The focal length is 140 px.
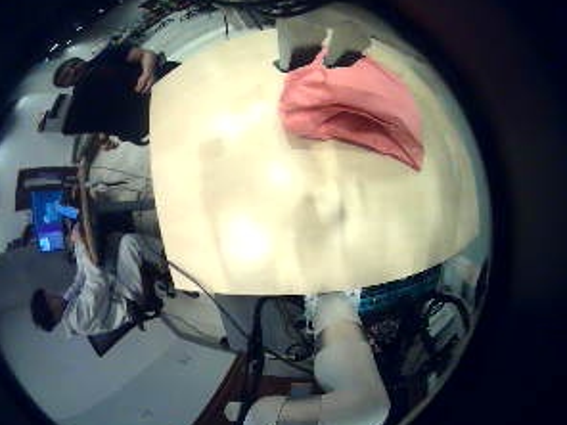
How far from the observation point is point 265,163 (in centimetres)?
27.9

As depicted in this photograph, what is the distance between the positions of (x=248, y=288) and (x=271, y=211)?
180 millimetres

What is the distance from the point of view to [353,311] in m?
0.24

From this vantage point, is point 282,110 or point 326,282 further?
point 326,282

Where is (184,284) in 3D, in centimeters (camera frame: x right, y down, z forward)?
(-26.4, 20.1, 30.0)

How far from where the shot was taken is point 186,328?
108.3 centimetres

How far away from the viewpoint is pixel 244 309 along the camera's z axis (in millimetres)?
479

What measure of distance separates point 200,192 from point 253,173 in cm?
13.3

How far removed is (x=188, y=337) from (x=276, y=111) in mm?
2212

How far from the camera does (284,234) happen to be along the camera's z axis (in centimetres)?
28.0

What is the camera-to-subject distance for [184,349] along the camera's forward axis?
35.01 inches

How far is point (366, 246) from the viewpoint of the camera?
0.890ft

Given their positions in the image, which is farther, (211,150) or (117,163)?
(117,163)

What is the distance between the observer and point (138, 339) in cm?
62.7

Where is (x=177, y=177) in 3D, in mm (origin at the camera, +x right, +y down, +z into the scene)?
(-259, -101, 293)

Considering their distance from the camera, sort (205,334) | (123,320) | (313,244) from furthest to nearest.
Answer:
(205,334)
(123,320)
(313,244)

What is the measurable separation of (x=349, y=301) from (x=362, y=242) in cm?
13.0

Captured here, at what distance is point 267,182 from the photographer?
280 millimetres

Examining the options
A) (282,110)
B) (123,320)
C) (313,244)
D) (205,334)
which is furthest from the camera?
(205,334)

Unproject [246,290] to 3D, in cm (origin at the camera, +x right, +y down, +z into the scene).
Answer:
(-7.7, 17.7, 28.9)

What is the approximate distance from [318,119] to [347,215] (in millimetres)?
169

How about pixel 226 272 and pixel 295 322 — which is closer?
pixel 226 272

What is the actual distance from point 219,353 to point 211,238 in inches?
65.48
